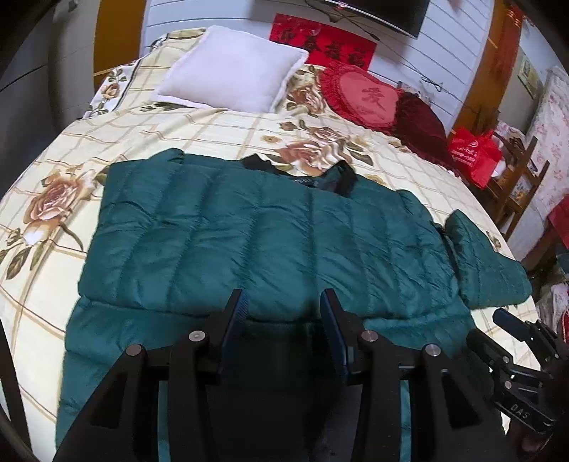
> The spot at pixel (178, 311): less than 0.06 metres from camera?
No.
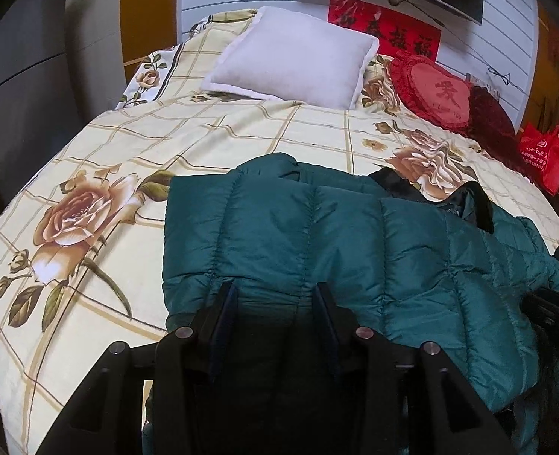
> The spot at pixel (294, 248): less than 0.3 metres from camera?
Yes.
